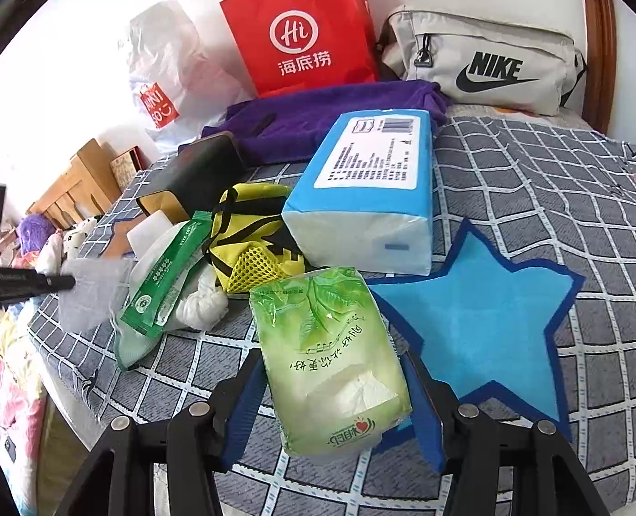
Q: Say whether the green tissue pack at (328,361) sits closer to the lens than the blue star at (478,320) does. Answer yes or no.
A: Yes
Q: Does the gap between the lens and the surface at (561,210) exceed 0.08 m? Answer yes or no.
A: Yes
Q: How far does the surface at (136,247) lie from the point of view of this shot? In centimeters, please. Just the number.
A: 24.4
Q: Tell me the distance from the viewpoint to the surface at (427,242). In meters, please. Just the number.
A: 0.152
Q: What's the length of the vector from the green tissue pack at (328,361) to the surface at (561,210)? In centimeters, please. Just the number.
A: 22.9
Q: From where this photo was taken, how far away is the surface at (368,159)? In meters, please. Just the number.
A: 0.181
